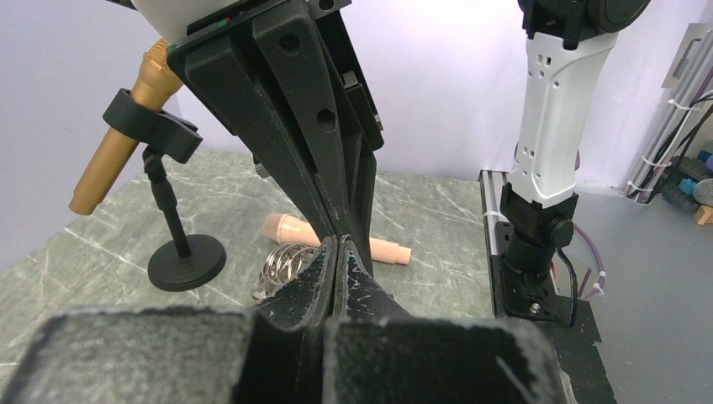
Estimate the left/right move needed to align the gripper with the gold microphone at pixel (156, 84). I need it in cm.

Left 21.4 centimeters

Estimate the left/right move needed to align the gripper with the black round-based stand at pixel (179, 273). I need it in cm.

Left 24.7 centimeters

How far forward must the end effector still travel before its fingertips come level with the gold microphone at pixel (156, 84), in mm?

About 267 millimeters

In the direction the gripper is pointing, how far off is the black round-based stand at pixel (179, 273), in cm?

About 16.5 centimeters

